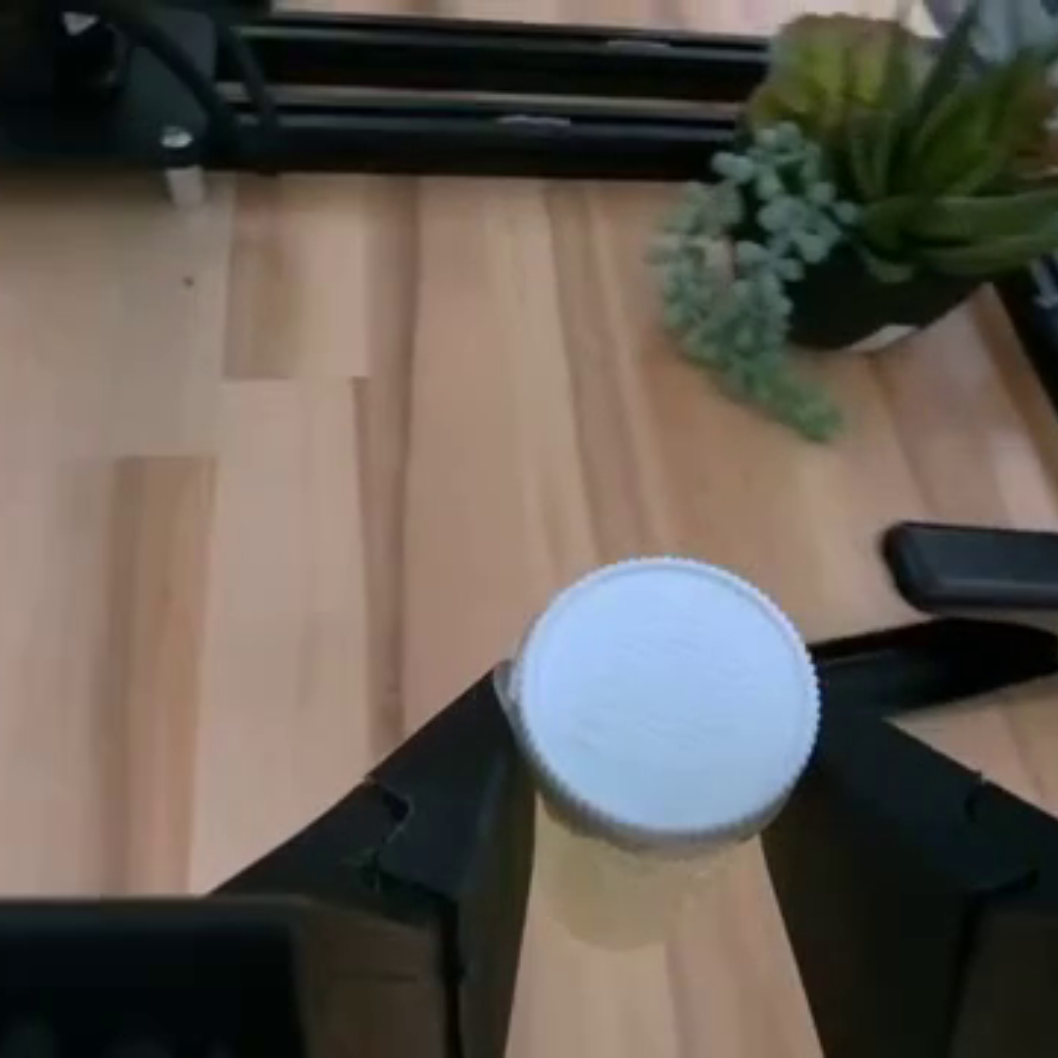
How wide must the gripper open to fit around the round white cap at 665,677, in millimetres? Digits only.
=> 28
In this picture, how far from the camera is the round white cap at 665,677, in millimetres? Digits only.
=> 84
